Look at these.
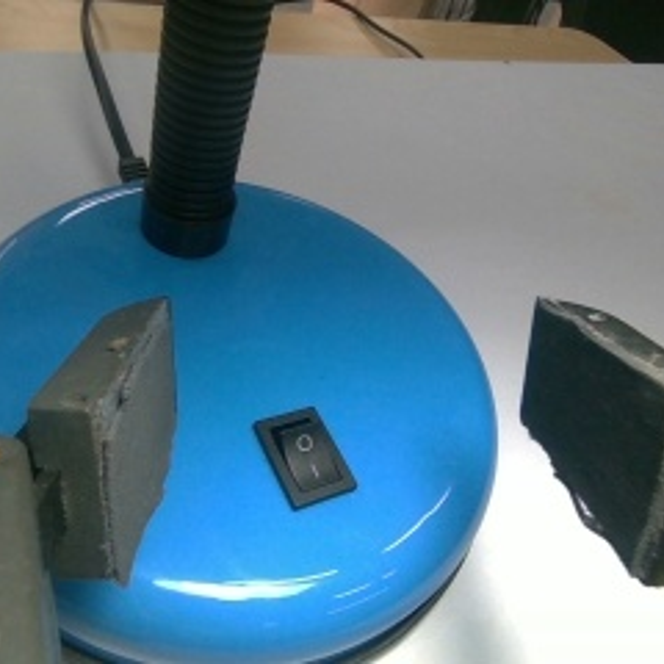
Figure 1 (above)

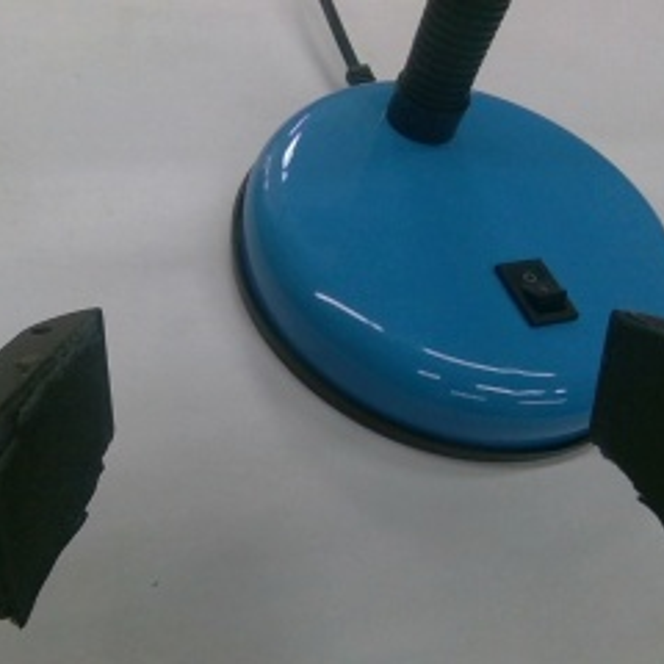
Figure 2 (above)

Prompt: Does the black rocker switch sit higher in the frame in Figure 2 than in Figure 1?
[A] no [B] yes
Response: B

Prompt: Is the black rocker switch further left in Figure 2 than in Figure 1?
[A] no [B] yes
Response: A

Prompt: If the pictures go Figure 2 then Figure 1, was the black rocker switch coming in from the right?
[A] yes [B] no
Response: A

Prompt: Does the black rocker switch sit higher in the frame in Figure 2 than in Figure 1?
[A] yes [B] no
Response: A

